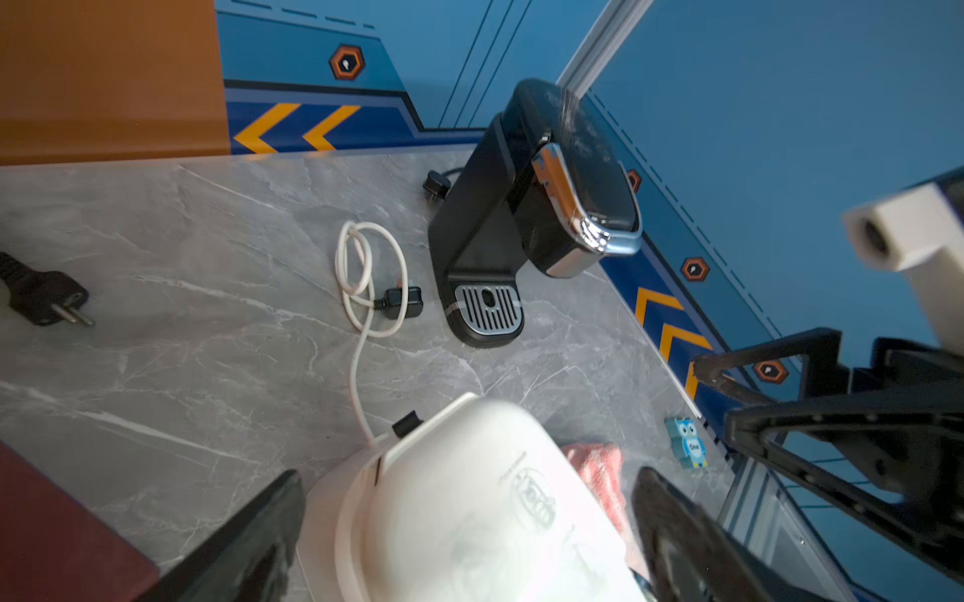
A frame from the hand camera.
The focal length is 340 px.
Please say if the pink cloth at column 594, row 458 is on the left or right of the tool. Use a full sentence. To line up with the pink cloth at column 594, row 458, the gripper must shift right.
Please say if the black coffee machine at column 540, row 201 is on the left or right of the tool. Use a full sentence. To line up with the black coffee machine at column 540, row 201, the gripper must shift right.
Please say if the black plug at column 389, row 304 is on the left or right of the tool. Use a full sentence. To line up with the black plug at column 389, row 304, the gripper must shift left.
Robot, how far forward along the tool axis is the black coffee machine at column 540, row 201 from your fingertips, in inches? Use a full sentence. The remaining forward travel before the fingers are even with the black coffee machine at column 540, row 201 is 10.3 in.
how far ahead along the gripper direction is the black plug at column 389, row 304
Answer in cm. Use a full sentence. The along-axis distance from the fingertips to the black plug at column 389, row 304 works out to 28.4 cm.
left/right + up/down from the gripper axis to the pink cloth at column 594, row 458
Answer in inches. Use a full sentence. In the gripper's frame, pointing the fingers straight at the pink cloth at column 594, row 458 calls for a shift of 5.4 in right and 9.2 in down.
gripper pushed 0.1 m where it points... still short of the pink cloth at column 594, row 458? yes
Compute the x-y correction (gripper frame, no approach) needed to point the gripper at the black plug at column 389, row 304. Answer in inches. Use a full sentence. The alignment correction needed for the black plug at column 389, row 304 in the gripper frame is 3.7 in left and 3.8 in down.
